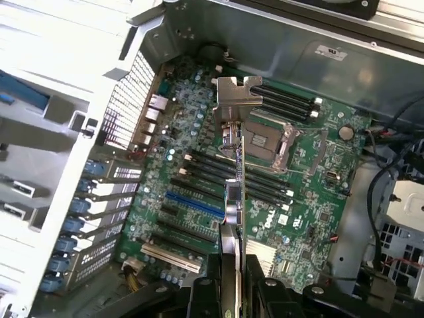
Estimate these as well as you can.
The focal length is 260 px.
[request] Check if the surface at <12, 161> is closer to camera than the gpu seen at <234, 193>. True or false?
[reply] False.
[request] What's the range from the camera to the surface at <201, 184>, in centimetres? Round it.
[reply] Approximately 37 cm.
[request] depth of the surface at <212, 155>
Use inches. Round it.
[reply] It's about 15 in away.
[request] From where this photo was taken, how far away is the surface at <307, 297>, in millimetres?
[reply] The depth is 89 mm.
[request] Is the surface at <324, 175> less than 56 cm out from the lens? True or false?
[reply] True.
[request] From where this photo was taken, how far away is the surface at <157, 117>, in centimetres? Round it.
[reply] Maybe 36 cm.
